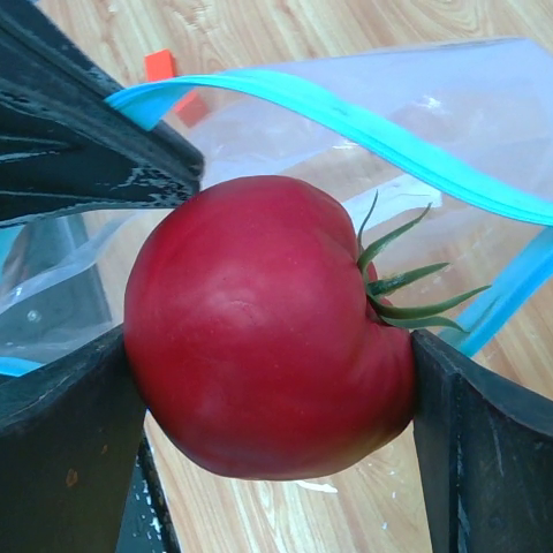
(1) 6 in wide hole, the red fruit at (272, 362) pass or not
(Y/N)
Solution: Y
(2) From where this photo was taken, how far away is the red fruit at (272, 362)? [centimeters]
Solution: It's roughly 10.2 cm from the lens.
